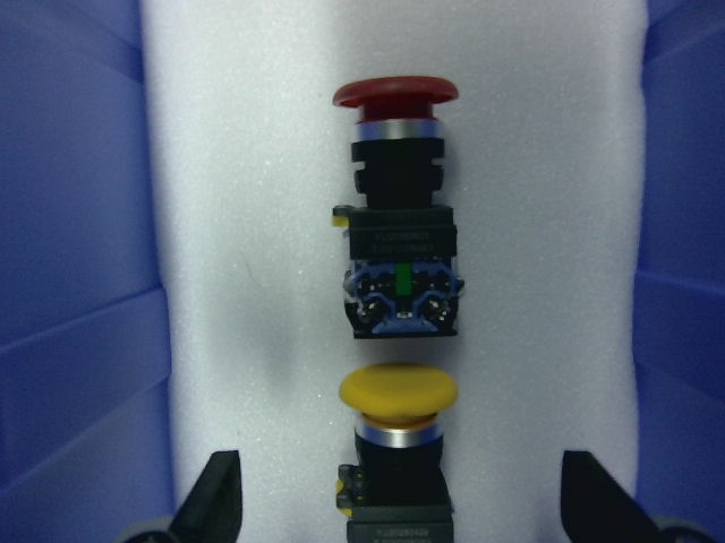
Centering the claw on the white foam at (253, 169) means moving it 5.2cm left and 9.1cm up.
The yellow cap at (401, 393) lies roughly 2.1cm from the fingertips.
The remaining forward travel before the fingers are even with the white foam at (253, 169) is 3.6cm.
